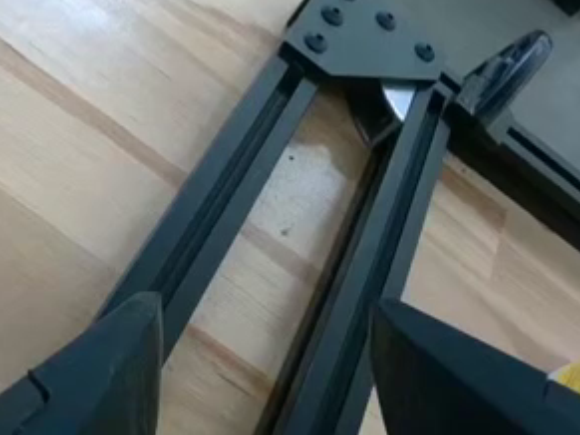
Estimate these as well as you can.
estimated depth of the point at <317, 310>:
239 mm
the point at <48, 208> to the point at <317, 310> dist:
102 mm
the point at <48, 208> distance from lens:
201 mm
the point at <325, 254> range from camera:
254 mm
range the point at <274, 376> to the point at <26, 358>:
83 mm
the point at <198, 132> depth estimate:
242 mm
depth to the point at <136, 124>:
230 mm
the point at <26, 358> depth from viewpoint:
178 mm
